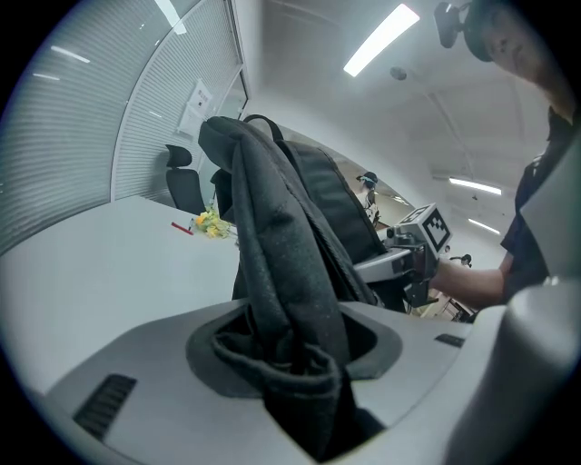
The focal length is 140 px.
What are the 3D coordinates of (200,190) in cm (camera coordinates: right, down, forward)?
(-89.0, -40.7, 115.9)

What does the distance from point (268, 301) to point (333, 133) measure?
3178 mm

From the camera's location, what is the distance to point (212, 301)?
319mm

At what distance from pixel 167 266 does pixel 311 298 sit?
1.584ft

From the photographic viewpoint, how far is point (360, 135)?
2.41 m

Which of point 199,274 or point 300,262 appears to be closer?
point 300,262

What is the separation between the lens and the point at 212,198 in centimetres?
232.3

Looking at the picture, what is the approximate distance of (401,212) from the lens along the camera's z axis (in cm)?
396.7

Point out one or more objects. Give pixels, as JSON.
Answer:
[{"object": "table", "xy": [83, 264]}]

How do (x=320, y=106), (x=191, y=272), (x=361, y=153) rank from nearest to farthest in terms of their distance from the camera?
(x=191, y=272) < (x=320, y=106) < (x=361, y=153)

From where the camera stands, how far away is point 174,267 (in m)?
0.35

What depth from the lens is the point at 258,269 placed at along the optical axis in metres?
0.08

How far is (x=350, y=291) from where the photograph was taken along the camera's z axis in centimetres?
10.2

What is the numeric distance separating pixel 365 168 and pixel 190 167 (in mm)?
3242

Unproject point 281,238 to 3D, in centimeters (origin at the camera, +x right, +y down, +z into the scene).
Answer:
(-0.6, 0.4, 8.8)

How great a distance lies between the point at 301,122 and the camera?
221.0 centimetres

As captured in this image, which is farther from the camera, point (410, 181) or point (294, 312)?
point (410, 181)

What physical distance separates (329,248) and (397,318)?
0.215 ft
